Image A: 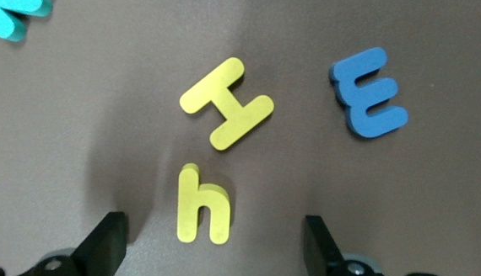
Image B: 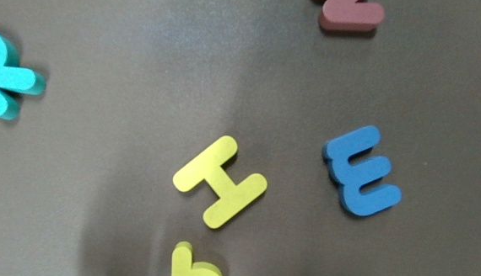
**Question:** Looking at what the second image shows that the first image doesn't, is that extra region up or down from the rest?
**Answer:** up

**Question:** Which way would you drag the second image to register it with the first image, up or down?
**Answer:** up

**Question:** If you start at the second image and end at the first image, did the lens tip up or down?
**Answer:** down

